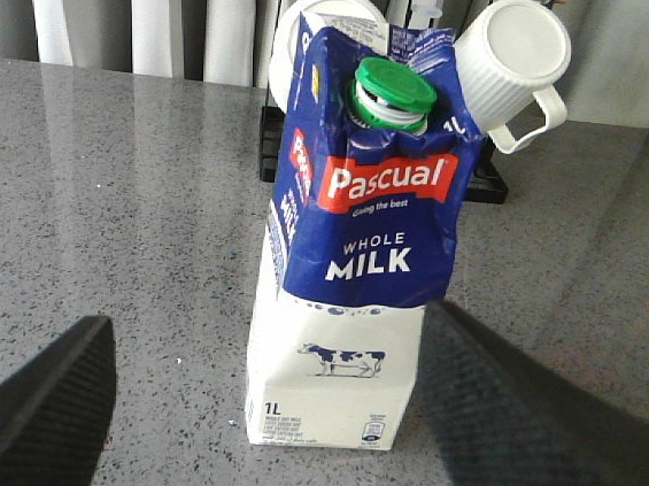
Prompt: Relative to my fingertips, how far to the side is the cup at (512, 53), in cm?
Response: Looks like 17.4 centimeters right.

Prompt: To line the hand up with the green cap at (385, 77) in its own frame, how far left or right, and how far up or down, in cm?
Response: Go 3.8 centimeters right and 4.3 centimeters up.

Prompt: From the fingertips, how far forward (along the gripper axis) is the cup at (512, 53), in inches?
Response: Close to 13.0 inches.

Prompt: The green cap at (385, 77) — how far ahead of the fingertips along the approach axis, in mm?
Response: Around 103 millimeters forward.

